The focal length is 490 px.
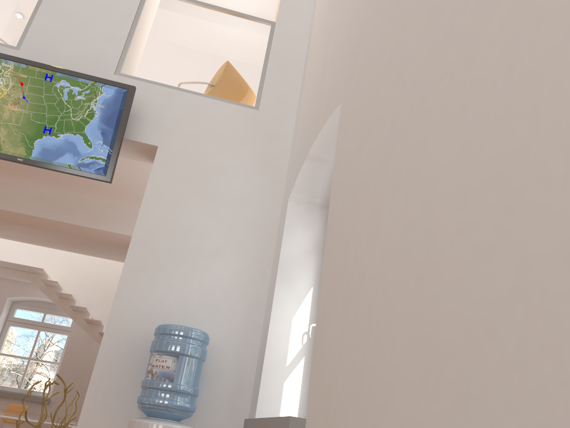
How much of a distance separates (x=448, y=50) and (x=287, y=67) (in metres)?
3.54

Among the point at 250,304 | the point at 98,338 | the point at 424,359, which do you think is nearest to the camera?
the point at 424,359

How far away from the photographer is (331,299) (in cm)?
205

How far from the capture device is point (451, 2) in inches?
58.0

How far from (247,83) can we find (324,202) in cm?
151

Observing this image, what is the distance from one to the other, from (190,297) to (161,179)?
101cm

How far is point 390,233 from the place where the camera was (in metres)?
1.55

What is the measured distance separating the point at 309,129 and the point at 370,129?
1640 millimetres

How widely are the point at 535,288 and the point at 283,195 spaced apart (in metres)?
3.45

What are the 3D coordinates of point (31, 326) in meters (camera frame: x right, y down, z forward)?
(-4.91, 2.18, 9.56)

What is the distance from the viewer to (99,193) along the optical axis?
6.24m

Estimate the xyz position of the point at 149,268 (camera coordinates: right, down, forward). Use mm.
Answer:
(-1031, 413, 3755)

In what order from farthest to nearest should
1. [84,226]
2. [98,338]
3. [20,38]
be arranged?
1. [98,338]
2. [84,226]
3. [20,38]

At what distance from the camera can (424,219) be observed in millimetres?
1322

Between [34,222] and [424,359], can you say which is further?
[34,222]

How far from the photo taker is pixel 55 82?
392 cm

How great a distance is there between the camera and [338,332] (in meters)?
1.86

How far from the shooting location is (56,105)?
12.8 ft

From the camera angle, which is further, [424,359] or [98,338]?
[98,338]

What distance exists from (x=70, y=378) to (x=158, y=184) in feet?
21.9

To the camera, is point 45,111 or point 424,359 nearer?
point 424,359

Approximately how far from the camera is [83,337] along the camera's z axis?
30.8ft

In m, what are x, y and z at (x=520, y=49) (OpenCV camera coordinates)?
(0.50, -0.35, 1.04)
